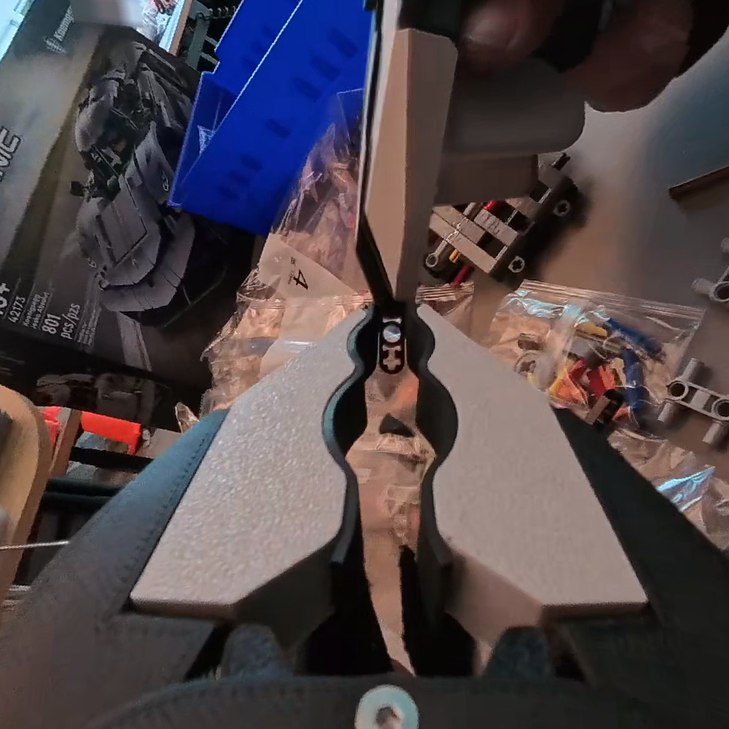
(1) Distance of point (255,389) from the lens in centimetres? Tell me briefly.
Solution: Close to 10.1 centimeters.
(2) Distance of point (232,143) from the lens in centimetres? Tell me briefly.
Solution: Close to 44.6 centimeters.
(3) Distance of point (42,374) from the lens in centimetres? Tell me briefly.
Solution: Close to 45.4 centimeters.
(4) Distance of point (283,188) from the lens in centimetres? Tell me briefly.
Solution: Close to 49.8 centimeters.
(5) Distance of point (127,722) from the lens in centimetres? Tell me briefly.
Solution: Close to 5.1 centimeters.
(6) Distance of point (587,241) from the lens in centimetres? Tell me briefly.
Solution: Close to 22.5 centimeters.
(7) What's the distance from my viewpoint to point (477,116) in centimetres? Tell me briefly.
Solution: 13.7 centimeters or so.
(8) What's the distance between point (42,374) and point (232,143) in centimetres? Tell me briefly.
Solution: That's roughly 25.5 centimeters.
